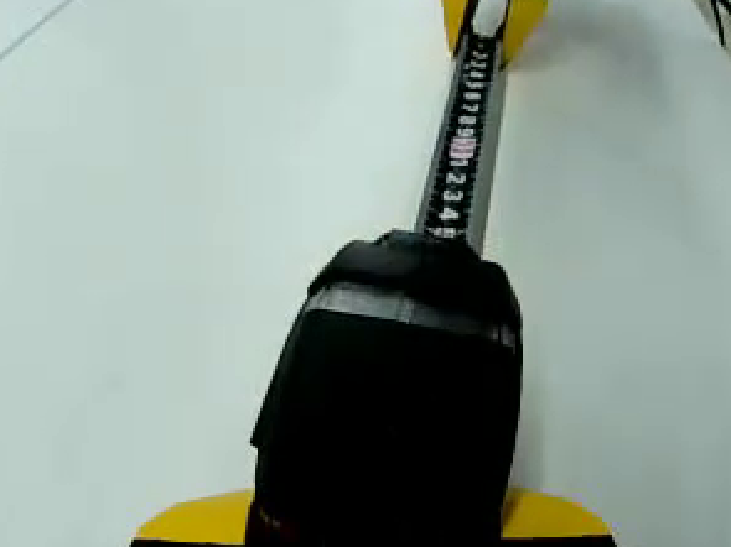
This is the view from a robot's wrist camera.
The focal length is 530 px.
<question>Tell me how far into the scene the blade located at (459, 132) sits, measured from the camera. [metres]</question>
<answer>It's about 0.234 metres away.</answer>
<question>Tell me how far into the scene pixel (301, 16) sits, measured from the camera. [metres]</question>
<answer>It's about 0.332 metres away.</answer>
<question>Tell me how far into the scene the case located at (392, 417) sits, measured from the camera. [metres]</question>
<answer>It's about 0.078 metres away.</answer>
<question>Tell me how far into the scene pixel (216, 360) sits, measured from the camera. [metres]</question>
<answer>It's about 0.178 metres away.</answer>
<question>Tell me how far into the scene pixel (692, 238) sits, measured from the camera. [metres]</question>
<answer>It's about 0.205 metres away.</answer>
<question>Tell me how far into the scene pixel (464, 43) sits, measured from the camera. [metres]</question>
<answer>It's about 0.280 metres away.</answer>
